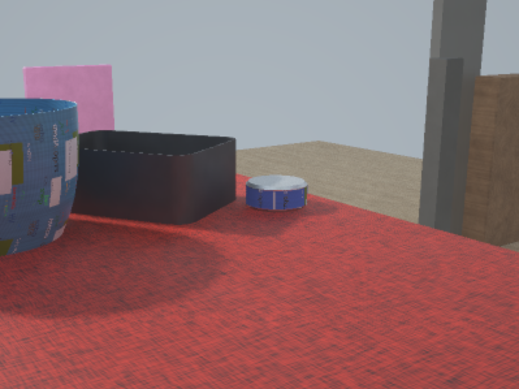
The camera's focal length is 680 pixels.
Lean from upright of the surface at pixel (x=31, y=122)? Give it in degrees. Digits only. 0
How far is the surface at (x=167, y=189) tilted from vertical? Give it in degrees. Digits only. 0
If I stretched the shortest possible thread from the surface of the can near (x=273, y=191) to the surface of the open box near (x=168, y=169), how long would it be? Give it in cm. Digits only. 2.1
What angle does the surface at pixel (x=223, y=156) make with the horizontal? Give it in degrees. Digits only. 90
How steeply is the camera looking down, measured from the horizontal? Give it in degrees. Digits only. 13
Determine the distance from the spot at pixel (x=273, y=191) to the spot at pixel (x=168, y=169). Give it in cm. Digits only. 14.9
